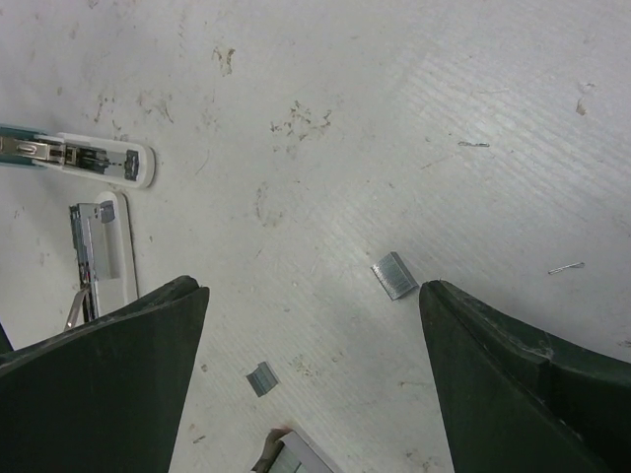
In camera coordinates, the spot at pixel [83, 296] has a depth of 11.0 in.
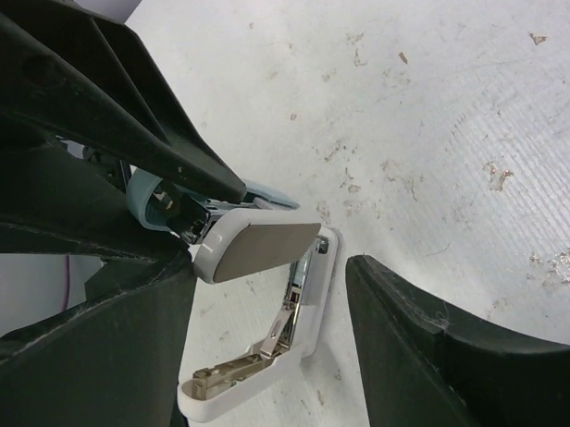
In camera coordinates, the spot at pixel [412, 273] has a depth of 11.4 in.
